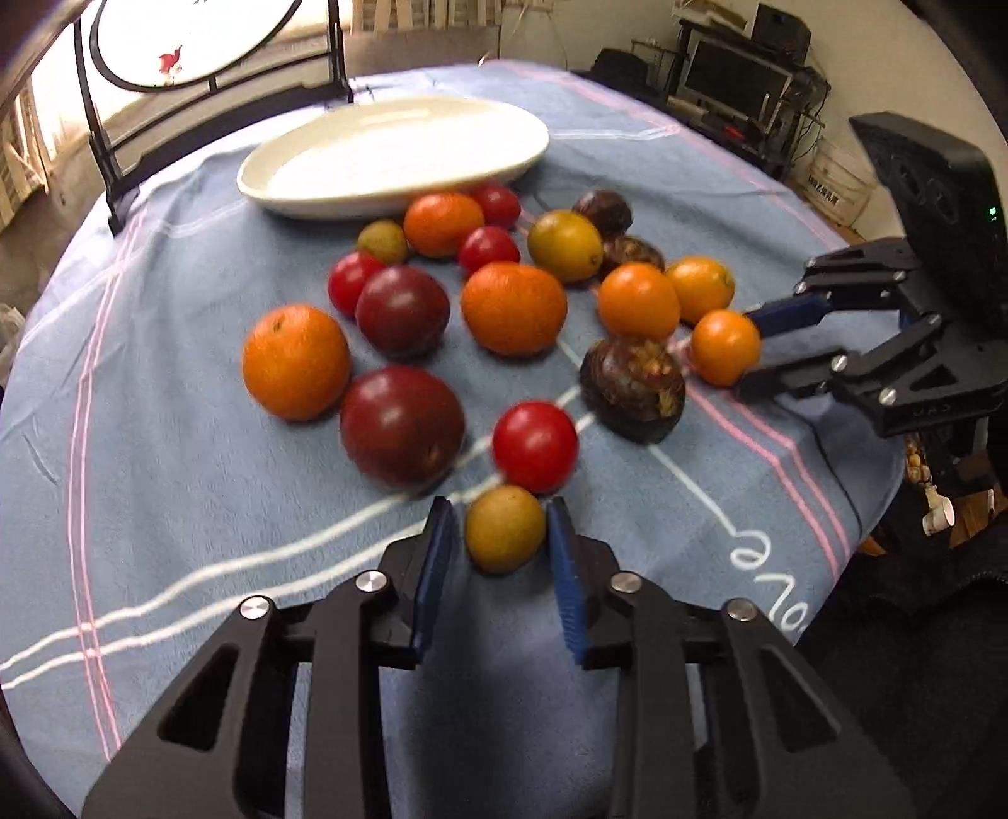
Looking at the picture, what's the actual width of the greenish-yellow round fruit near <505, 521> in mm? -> 26 mm.
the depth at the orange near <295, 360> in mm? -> 124 mm.
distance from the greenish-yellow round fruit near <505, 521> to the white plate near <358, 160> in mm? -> 320 mm.
